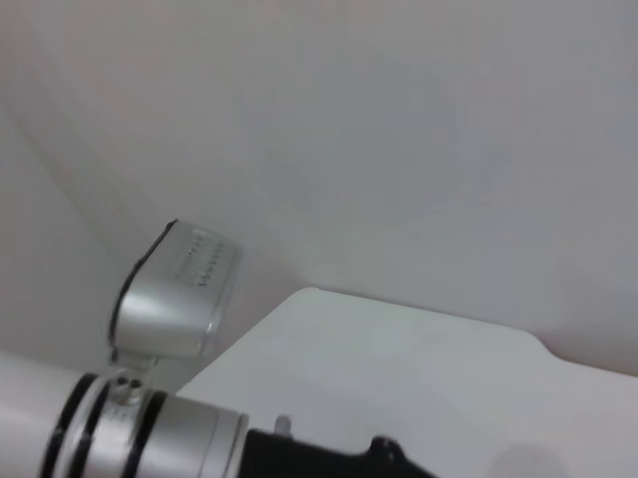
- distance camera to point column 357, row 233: 62.9 cm
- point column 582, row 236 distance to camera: 45.4 cm
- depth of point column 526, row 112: 41.6 cm
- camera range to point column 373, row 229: 60.9 cm
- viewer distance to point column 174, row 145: 74.4 cm
